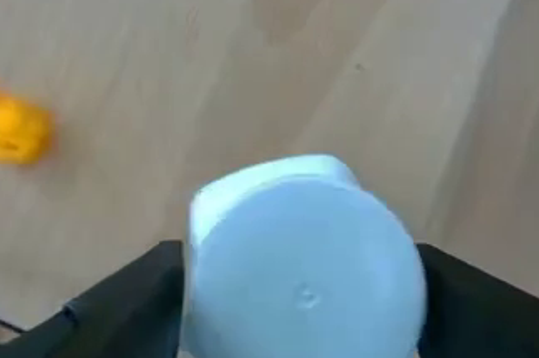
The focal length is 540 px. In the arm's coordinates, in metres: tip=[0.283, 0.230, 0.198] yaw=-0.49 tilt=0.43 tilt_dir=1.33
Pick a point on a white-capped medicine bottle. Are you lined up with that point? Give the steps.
White-capped medicine bottle: pixel (302, 286)
Spot straight below the gripper: (306, 269)
Offset right in the picture ≈ 0.000 m
Offset up in the picture ≈ 0.000 m
Picture right, in the arm's axes = (cos(yaw), sin(yaw)) = (cos(-0.49), sin(-0.49)) = (0.882, -0.471)
Picture up, in the arm's axes = (-sin(yaw), cos(yaw)) = (0.471, 0.882)
Move = offset right · picture right + offset up · picture up = 0.000 · (0.882, -0.471) + 0.000 · (0.471, 0.882) = (0.000, 0.000) m
New position = tip + move = (0.283, 0.230) + (0.000, 0.000) = (0.283, 0.230) m
Distance to move = √(0.000² + 0.000²) = 0.000 m
Lined up (within 0.02 m)? 0.000 < 0.02, so yes
